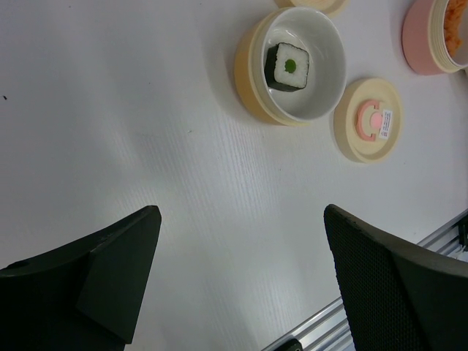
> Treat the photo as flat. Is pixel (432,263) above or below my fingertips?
In the photo, pixel (432,263) is below the fingertips.
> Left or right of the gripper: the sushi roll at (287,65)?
Pretty sure it's right.
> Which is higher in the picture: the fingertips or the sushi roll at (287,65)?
The sushi roll at (287,65) is higher in the picture.
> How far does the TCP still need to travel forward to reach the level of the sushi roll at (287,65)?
Around 19 centimetres forward.
